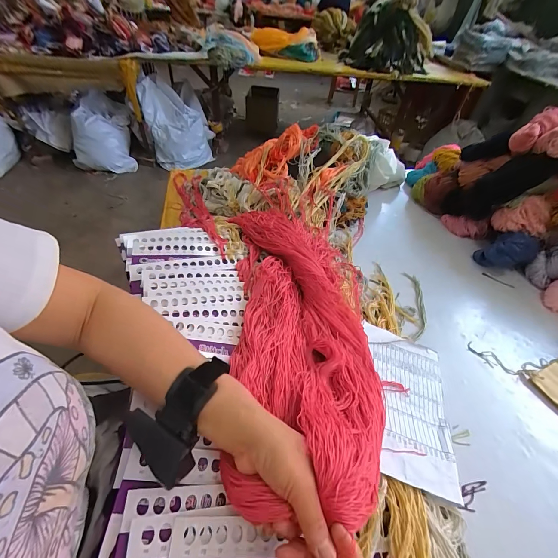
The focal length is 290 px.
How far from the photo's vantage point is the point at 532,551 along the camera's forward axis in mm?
322

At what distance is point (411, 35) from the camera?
1874 millimetres

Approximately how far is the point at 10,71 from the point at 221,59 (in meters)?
1.261

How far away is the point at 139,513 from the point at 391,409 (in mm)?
302

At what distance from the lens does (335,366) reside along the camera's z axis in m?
0.356

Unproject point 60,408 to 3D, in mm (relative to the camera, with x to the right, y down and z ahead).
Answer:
(-143, 85, 188)

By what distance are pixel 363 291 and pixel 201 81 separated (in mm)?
2396

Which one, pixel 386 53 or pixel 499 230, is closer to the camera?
pixel 499 230

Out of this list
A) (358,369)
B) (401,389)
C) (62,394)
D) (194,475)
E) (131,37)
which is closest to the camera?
(62,394)

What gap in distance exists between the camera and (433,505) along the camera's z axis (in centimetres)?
31.9

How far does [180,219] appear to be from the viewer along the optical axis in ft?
2.253

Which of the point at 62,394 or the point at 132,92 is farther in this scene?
the point at 132,92

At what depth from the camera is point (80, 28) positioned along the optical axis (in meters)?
1.777

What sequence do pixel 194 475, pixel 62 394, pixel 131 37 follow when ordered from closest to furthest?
1. pixel 62 394
2. pixel 194 475
3. pixel 131 37

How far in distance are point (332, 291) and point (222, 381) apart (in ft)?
0.799

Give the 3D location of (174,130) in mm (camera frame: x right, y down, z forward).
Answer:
(-780, -1107, 2144)

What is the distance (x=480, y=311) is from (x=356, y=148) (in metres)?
0.482

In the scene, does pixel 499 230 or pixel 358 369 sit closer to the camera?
pixel 358 369

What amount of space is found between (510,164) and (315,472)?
0.796m

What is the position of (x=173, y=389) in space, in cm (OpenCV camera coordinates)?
(-9.4, 9.8, 25.7)

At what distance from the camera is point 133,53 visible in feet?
5.744

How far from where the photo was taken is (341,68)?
6.497 ft

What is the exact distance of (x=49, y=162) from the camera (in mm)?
2221
